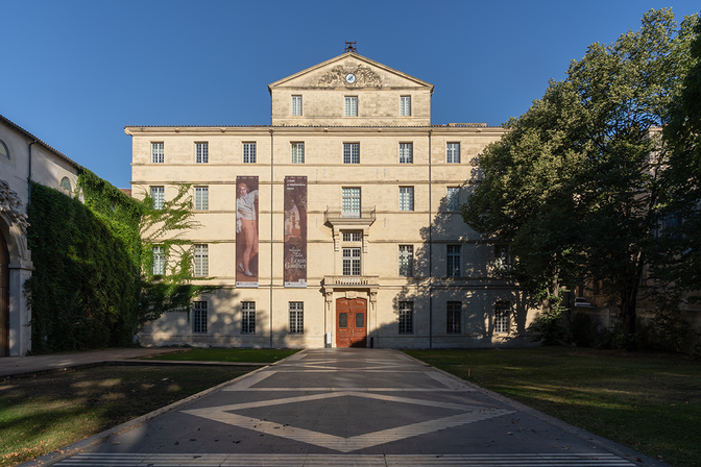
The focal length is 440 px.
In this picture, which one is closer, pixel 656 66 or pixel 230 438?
pixel 230 438

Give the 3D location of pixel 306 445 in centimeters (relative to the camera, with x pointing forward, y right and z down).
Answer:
(691, -70, 334)

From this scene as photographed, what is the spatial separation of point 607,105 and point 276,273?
22731mm

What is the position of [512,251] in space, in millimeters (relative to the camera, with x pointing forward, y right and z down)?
(25453, 9390, 1057)

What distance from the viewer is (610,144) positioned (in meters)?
21.7

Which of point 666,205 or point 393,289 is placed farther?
point 393,289

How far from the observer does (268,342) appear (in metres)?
31.5

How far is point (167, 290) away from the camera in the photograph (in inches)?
1232

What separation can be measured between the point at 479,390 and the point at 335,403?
4496mm

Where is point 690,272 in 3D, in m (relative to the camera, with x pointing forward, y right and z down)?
(17.98, 13.89, 1.60)

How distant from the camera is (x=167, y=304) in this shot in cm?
3131

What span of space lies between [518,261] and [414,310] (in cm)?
814

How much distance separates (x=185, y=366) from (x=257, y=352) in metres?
7.90

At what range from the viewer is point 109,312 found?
91.2 feet

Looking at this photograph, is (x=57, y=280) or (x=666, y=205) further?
(x=57, y=280)

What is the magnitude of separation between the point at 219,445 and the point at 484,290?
27962 mm

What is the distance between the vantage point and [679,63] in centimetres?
2081

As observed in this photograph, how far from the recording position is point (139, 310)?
31.1 m

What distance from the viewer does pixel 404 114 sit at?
110 ft

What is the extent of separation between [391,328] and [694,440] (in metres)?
24.9

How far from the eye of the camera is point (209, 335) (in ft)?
103

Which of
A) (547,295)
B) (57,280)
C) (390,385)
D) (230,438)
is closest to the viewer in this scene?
(230,438)

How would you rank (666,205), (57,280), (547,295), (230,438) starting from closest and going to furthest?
(230,438)
(666,205)
(57,280)
(547,295)
